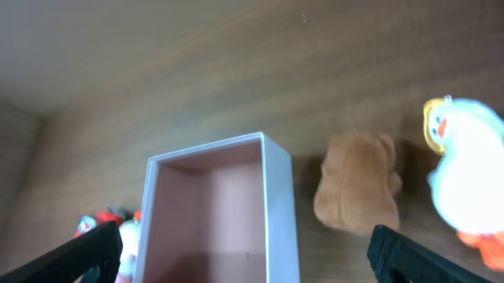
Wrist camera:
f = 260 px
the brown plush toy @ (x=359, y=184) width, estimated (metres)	0.086
